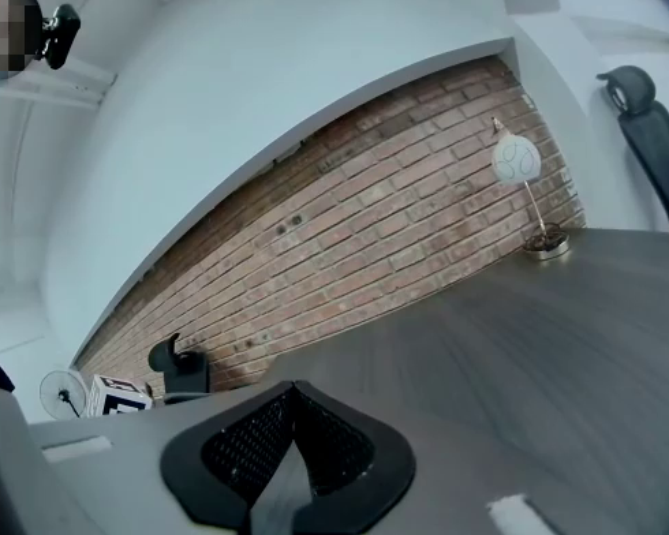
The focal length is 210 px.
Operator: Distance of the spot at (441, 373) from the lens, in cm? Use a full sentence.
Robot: Relative to the camera, the spot at (441, 373) sits at a depth of 33 cm.
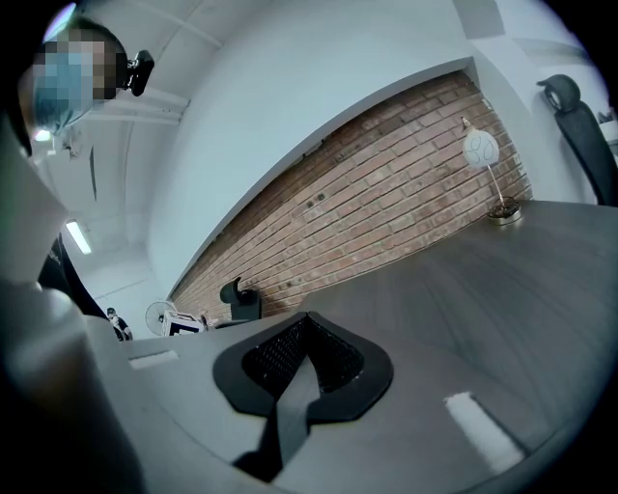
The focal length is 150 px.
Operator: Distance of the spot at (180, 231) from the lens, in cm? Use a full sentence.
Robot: Relative to the camera, the spot at (180, 231) sits at a depth of 118 cm.
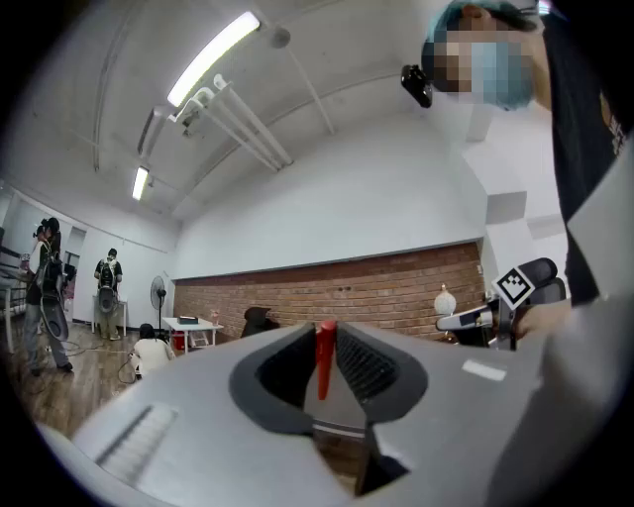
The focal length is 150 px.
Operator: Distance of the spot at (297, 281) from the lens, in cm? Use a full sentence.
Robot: Relative to the camera, the spot at (297, 281) sits at a depth of 139 cm.
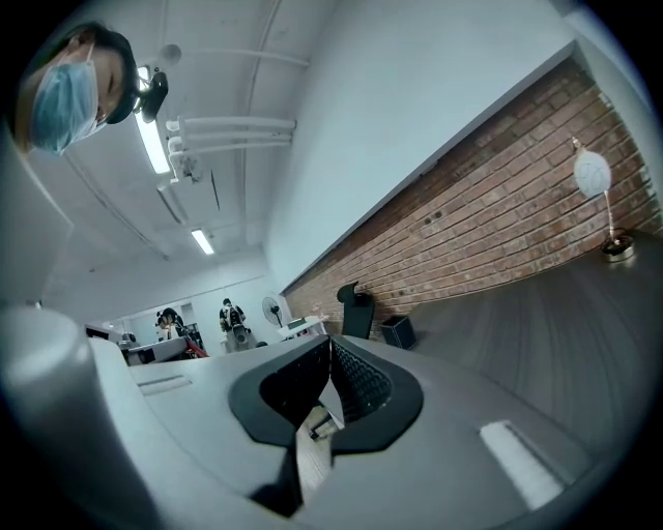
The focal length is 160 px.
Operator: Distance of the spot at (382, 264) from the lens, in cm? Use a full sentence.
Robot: Relative to the camera, the spot at (382, 264) sits at a depth of 112 cm.
